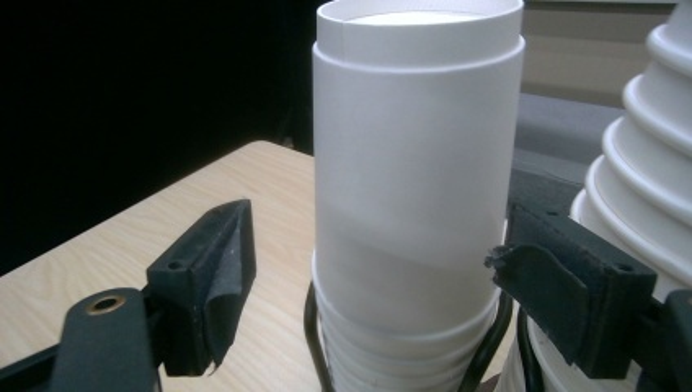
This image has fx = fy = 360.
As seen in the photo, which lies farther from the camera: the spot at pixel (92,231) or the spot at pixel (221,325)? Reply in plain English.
The spot at pixel (92,231).

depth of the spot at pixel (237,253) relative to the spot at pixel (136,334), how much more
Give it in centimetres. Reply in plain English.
Around 3.3 centimetres deeper.

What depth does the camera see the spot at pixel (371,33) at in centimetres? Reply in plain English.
9.7 centimetres.

